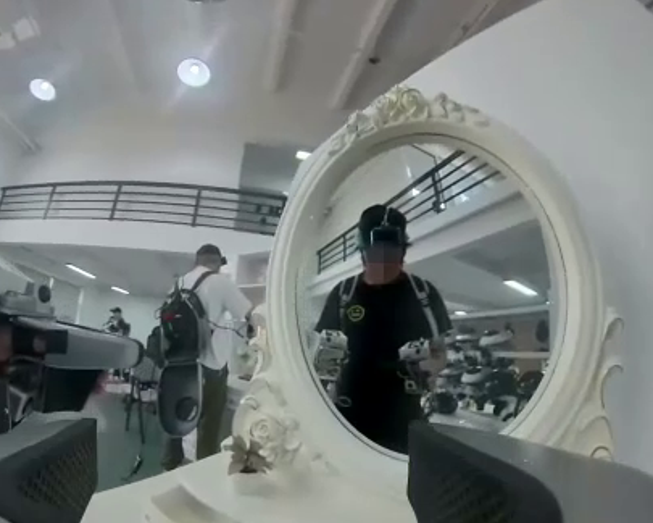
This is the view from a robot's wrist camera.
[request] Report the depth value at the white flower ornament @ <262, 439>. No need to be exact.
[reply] about 35 centimeters
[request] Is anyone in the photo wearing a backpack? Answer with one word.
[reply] Yes
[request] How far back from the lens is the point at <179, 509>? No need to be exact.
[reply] about 22 centimeters
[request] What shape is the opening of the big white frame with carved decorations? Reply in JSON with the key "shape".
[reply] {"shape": "oval"}
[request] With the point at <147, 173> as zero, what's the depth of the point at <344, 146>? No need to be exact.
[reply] about -351 centimeters
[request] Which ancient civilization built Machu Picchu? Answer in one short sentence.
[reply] The Inca built Machu Picchu.
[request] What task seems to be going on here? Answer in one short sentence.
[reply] Someone wearing a headset seems to be using hand-held grippers at a white dressing table.
